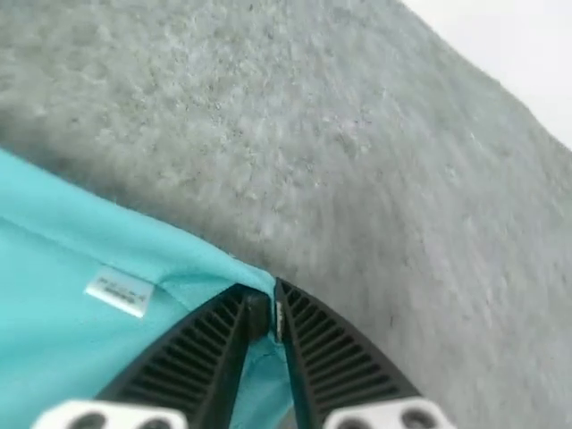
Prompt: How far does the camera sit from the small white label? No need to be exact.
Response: 5 in

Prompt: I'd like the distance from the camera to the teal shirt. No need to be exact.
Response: 5 in

